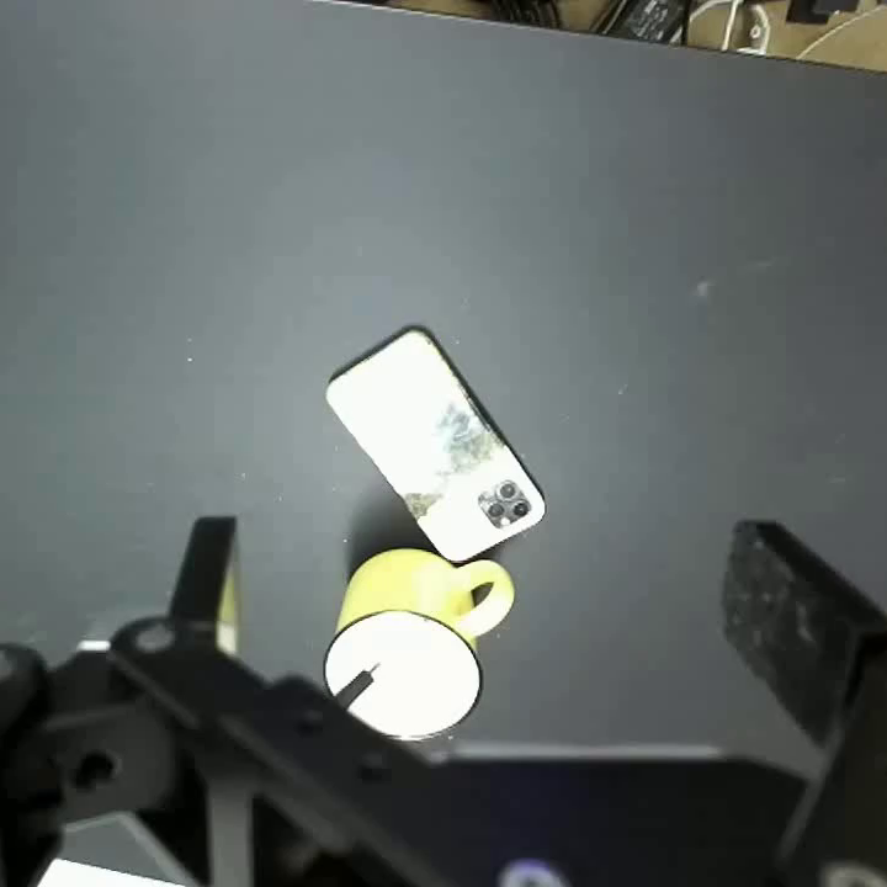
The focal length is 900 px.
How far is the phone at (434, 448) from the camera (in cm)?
59.2
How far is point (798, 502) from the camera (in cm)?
55.5
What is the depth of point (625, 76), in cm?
47.1
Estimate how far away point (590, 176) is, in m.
0.49
